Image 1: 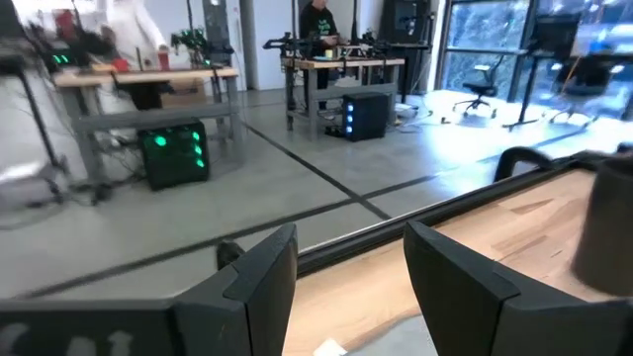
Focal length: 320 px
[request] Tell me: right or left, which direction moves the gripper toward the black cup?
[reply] Right.
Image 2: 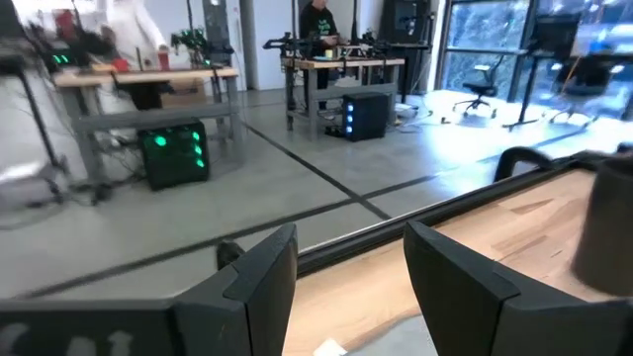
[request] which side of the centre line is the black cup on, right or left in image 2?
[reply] Right.
